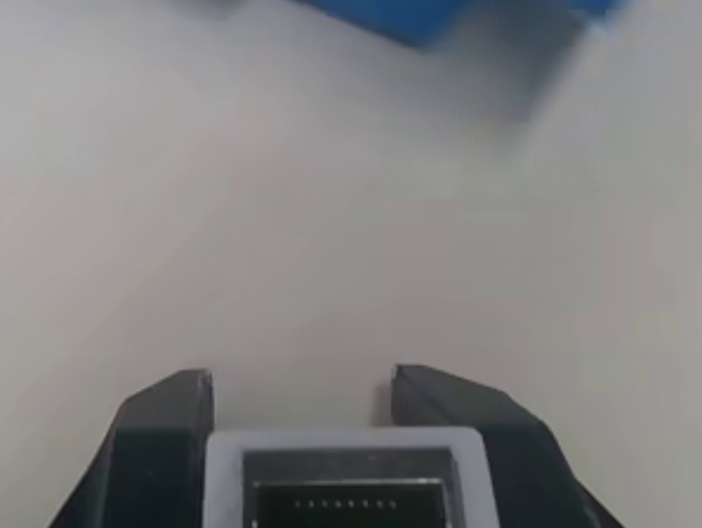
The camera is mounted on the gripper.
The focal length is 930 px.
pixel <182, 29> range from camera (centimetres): 13.9
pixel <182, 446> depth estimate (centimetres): 7.3
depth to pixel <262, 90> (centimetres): 13.4
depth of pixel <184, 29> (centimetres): 13.9
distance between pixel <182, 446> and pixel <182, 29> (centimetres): 8.4
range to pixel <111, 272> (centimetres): 11.0
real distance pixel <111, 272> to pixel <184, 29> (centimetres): 4.6
